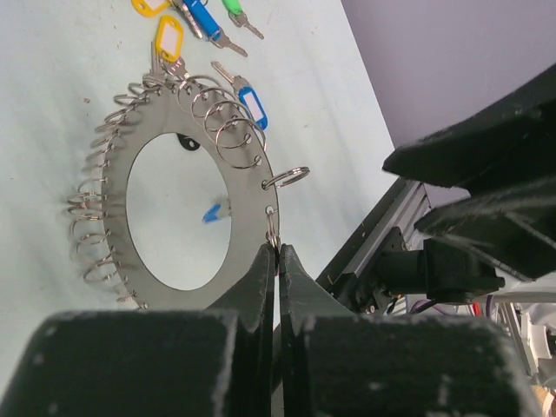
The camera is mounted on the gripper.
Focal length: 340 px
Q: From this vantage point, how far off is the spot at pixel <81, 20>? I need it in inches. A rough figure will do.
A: The camera is 10 inches from the spot at pixel <81, 20>.
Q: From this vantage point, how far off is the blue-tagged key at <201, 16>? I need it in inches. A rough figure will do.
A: The camera is 13 inches from the blue-tagged key at <201, 16>.
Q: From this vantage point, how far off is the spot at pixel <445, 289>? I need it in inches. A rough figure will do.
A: The camera is 16 inches from the spot at pixel <445, 289>.
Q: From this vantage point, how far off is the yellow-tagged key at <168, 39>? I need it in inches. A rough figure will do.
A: The camera is 12 inches from the yellow-tagged key at <168, 39>.
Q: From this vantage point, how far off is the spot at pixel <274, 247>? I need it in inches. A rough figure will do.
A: The camera is 6 inches from the spot at pixel <274, 247>.
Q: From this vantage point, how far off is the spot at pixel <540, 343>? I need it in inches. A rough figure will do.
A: The camera is 47 inches from the spot at pixel <540, 343>.
